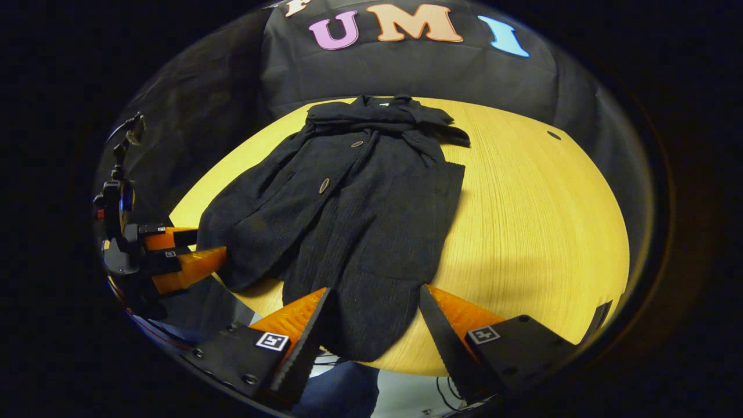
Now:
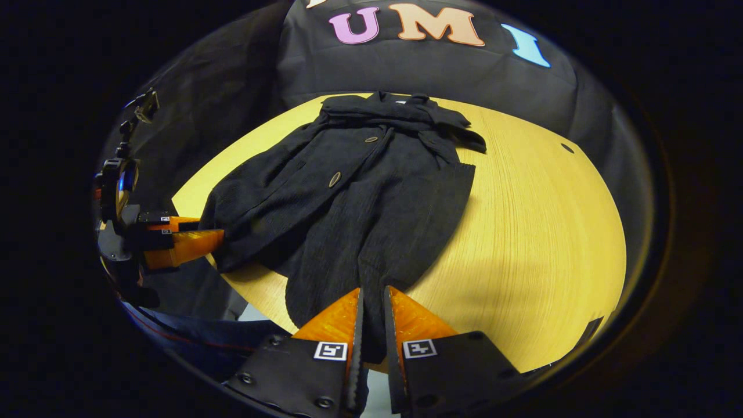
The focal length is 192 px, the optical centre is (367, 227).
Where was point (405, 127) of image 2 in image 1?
[389, 129]
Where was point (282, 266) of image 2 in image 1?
[281, 273]
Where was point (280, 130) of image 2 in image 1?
[269, 141]
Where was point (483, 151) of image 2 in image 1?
[467, 145]
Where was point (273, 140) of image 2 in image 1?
[263, 152]
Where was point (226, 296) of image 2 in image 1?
[232, 308]
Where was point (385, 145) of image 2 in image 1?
[371, 148]
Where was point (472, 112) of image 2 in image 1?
[454, 109]
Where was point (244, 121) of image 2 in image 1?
[233, 134]
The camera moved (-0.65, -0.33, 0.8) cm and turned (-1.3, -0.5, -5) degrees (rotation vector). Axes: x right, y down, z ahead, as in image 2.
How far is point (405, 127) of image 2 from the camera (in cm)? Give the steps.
Same point in image 1: (389, 129)
Lens distortion: too large to triangulate
Estimated depth: about 25.2 cm
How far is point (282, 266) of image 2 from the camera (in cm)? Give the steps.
Same point in image 1: (281, 273)
Lens distortion: too large to triangulate
Estimated depth: about 15.7 cm
